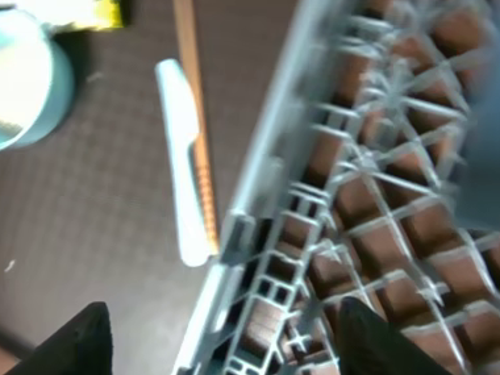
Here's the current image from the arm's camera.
The gripper must shift which way to line up with the light blue bowl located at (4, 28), left or right? Reply in plain English.
Left, that's it.
Looking down the gripper's axis, how far ahead of the tips is the light blue bowl? Reply in plain English.
About 12.8 inches.
